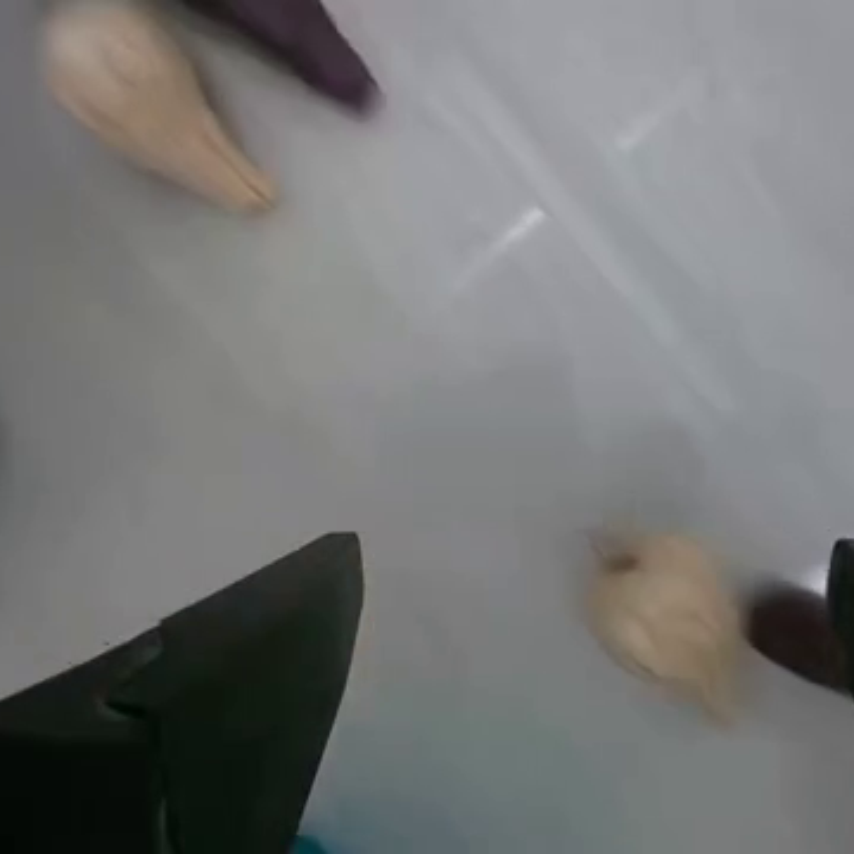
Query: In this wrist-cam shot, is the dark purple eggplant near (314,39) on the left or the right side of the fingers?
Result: The dark purple eggplant near (314,39) lies to the gripper's left.
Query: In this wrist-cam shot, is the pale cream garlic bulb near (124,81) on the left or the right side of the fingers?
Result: The pale cream garlic bulb near (124,81) lies to the gripper's left.
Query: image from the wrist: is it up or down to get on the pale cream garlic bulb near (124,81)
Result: As shown by the wrist cam, the gripper reaches the pale cream garlic bulb near (124,81) in aim by moving up.
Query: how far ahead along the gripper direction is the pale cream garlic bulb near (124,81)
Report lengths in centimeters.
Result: The approach depth from the fingertips to the pale cream garlic bulb near (124,81) is about 12.2 centimetres.
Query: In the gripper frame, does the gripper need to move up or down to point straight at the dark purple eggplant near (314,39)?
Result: In the gripper's frame, pointing straight at the dark purple eggplant near (314,39) requires the gripper to move up.
